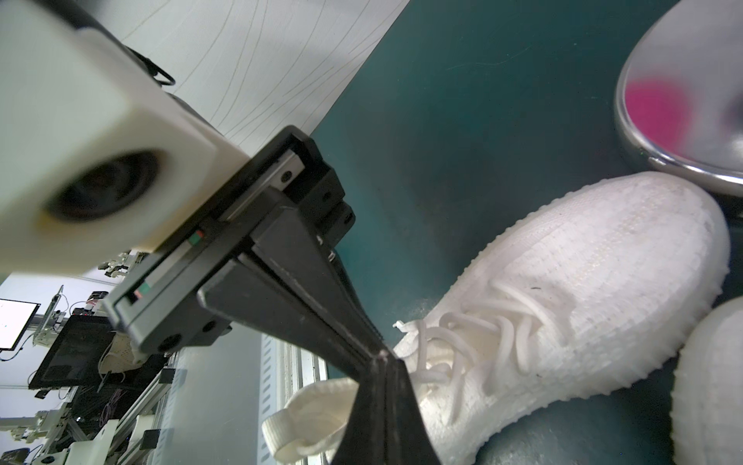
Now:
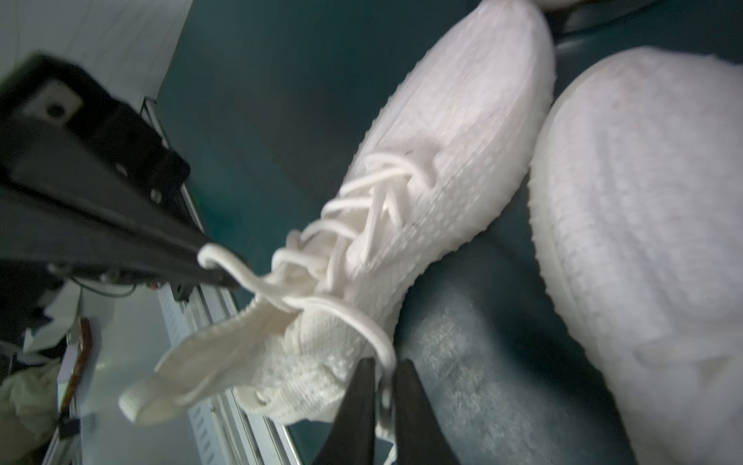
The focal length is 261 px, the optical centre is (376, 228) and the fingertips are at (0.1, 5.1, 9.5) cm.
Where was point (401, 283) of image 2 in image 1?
[506, 420]
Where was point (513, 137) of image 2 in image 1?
[665, 320]
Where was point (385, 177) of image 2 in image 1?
[513, 310]
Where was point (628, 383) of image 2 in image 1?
out of view
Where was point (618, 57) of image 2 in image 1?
out of view
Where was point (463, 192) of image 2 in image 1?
[594, 356]
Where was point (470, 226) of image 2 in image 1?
[592, 387]
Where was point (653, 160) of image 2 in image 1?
out of view
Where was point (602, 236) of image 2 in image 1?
out of view
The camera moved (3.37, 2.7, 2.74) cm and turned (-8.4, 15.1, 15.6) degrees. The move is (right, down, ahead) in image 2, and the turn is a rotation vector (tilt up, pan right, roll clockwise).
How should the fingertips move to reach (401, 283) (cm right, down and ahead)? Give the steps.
Match in image 1: (506, 420)
Lens distortion: small
Corrected for the turn = (506, 420) rotated by (8.4, -15.1, -15.6) degrees = (456, 326)
Parallax in x = 456 - 401 = 55 px
Pixels from centre = 456 - 376 = 80 px
Depth = (focal length * move right - pixels from centre * move ahead) / parallax = (261 * 3.37 - 80 * 2.74) / 55 = (879.57 - 219.2) / 55 = 660.37 / 55 = 12.0 cm
Right of the camera = (x - centre x) * depth / focal length = (401 - 376) * 12.0 / 261 = 1.1 cm
Down from the camera = (y - centre y) * depth / focal length = (283 - 228) * 12.0 / 261 = 2.5 cm
From the fingertips = (right, down, depth) - fingertips = (1.1, 2.5, 12.0) - (0.1, 5.1, 9.5) = (1.0, -2.6, 2.5) cm
Would the fingertips close on that exact spot? no
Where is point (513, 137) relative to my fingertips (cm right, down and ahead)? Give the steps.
Match in image 1: (665, 320)
Lens distortion: small, but non-square pixels can throw off triangulation
Depth by eye ≈ 11.6 cm
Right of the camera ≈ 6.1 cm
Down from the camera ≈ -3.7 cm
From the fingertips = (right, down, depth) - fingertips = (6.1, -3.7, 11.6) - (0.1, 5.1, 9.5) = (6.0, -8.8, 2.1) cm
Would the fingertips close on that exact spot? no
